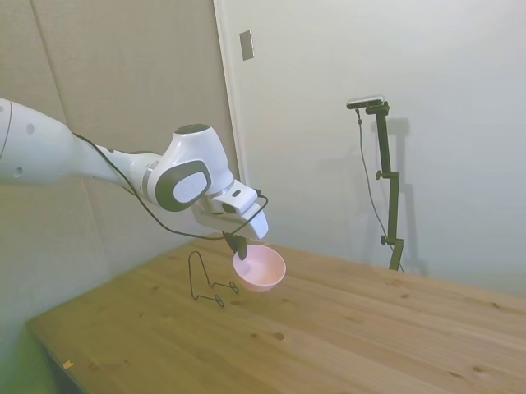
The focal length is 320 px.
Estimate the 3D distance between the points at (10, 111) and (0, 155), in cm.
5.6
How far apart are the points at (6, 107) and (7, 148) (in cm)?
5.2
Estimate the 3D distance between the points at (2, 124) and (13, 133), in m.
0.014
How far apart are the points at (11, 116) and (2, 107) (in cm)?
1.3
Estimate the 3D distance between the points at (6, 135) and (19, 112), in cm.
3.6
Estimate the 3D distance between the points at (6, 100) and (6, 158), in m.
0.077
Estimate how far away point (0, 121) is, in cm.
37.5
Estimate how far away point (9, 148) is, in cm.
38.1
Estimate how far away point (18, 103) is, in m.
0.408
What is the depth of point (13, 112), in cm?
39.0
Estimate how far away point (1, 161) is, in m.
0.381
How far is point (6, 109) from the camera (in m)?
0.385
